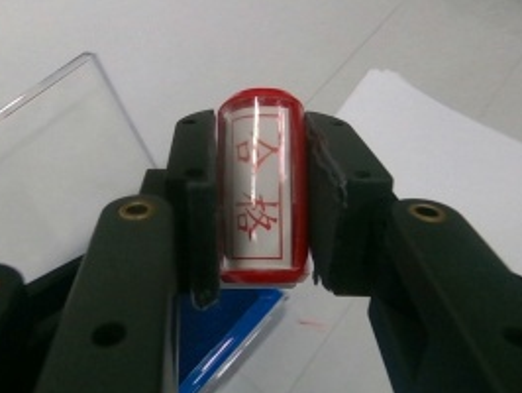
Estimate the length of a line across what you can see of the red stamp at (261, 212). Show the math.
Physical span ≈ 4.8 cm
Endpoints: (261, 89), (261, 285)
Span in the image = 285 − 89 = 196 px
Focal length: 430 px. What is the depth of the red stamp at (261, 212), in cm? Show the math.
Depth = focal length × physical span ÷ span in the image = 430 × 4.8 ÷ 196 = 10.5 cm
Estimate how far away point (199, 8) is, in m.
0.317
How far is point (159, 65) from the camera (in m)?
0.291
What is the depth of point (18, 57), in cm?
29.4
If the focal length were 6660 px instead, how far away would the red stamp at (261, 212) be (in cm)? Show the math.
Depth = focal length × physical span ÷ span in the image = 6660 × 4.8 ÷ 196 = 163.1 cm
